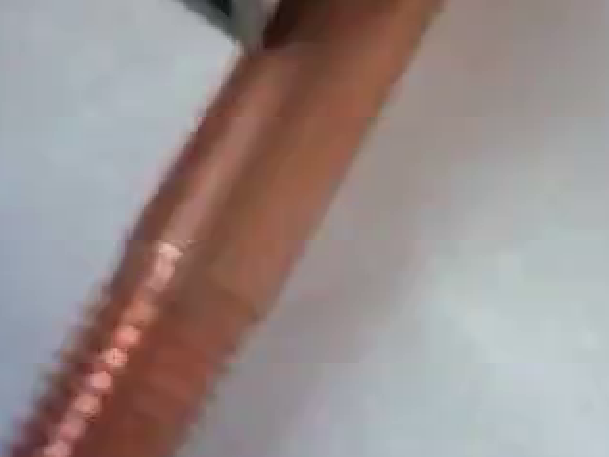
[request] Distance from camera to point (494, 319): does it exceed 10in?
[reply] nope
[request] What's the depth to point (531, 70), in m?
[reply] 0.142m
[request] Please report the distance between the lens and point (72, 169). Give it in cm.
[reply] 15.7cm
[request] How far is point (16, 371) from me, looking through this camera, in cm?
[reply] 17.6cm
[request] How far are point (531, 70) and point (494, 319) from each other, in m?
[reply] 0.048m
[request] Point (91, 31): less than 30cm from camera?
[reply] yep
